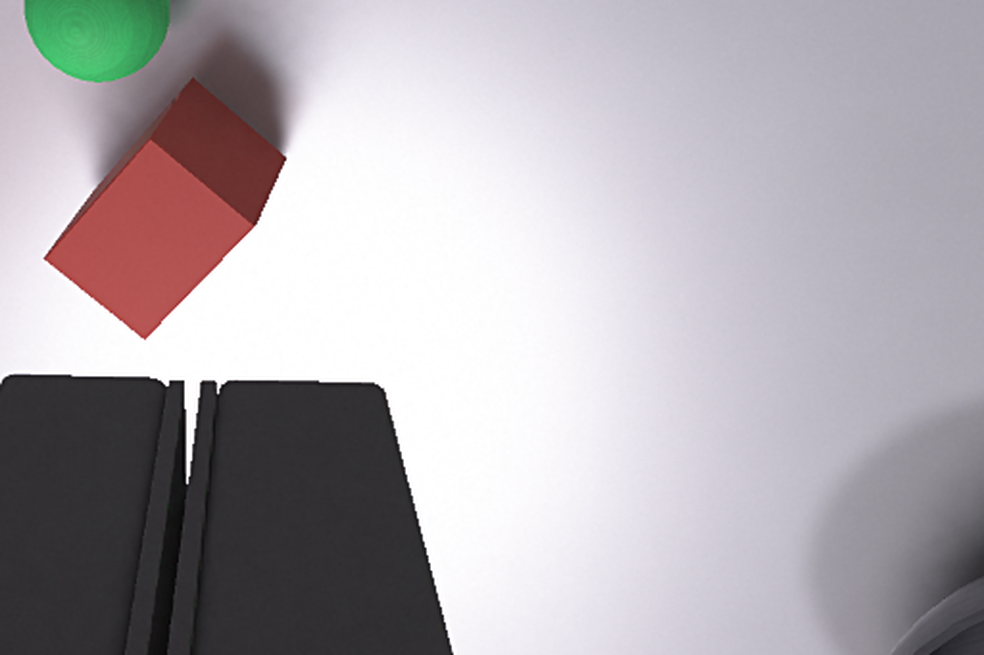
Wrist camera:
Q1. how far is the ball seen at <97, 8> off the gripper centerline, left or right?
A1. 41 mm to the left

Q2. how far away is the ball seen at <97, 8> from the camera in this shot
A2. 314 mm

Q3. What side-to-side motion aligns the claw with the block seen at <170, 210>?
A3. 25 mm to the left

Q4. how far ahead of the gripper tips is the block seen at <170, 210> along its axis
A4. 225 mm

